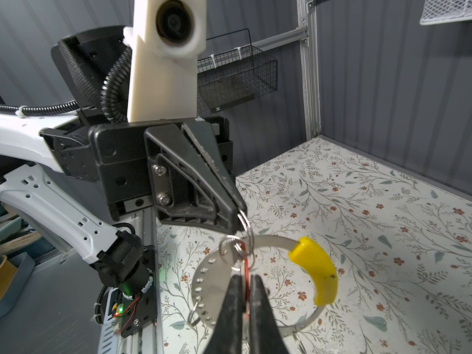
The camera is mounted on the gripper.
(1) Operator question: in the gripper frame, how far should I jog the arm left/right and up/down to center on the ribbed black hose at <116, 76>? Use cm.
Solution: 9.4 cm to the left; 8.1 cm up
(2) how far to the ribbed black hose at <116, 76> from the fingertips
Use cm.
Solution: about 15.9 cm
